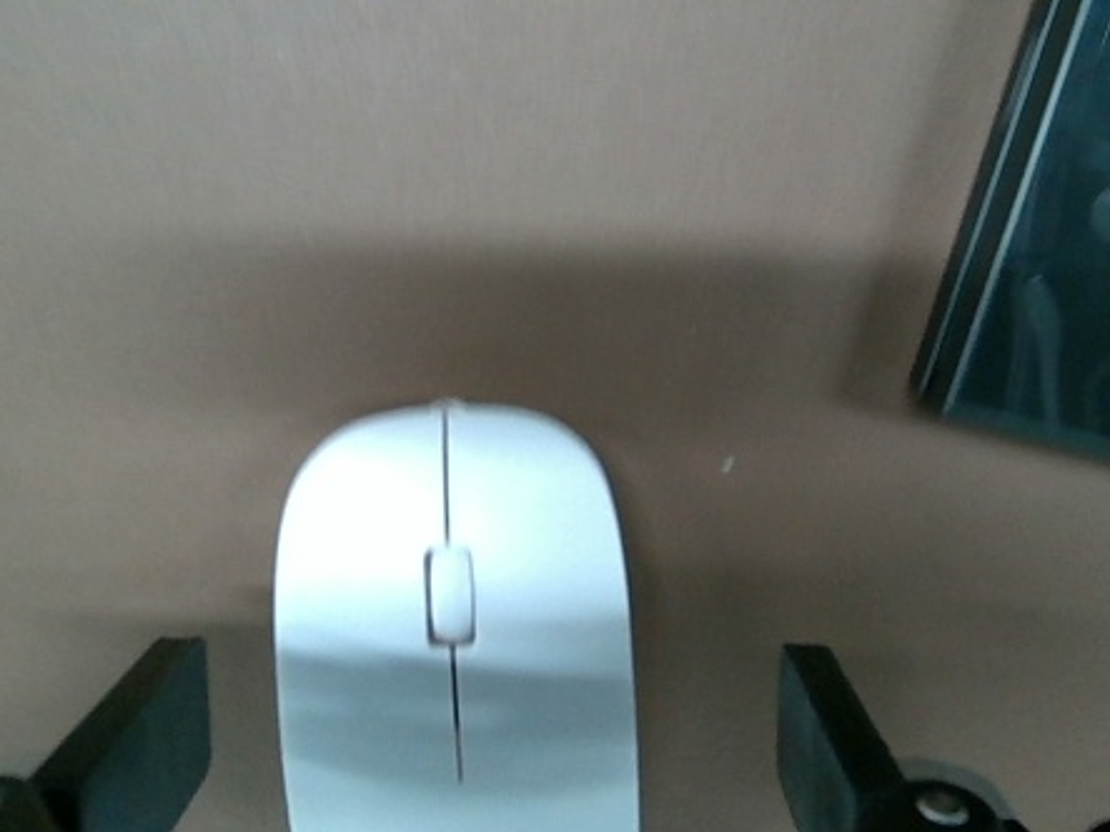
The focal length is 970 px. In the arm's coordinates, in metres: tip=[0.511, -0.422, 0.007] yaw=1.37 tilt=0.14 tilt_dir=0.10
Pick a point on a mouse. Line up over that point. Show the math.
Mouse: at (457, 702)
Spot straight below the gripper: (495, 666)
Gap right in the image ≈ -0.006 m
Gap up in the image ≈ -0.002 m
Image right, in the arm's axes = (cos(yaw), sin(yaw)) = (cos(1.37), sin(1.37)) = (0.199, 0.980)
Image up, in the arm's axes = (-sin(yaw), cos(yaw)) = (-0.980, 0.199)
Move = gap right × image right + gap up × image up = -0.006 × (0.199, 0.980) + (-0.002) × (-0.980, 0.199) = (0.001, -0.006) m
Target = tip + move = (0.511, -0.422) + (0.001, -0.006) = (0.512, -0.428) m
Length of the move = √(0.001² + (-0.006)²) = 0.006 m
Lined up before moving (within 0.02 m)? 0.006 < 0.02, so yes
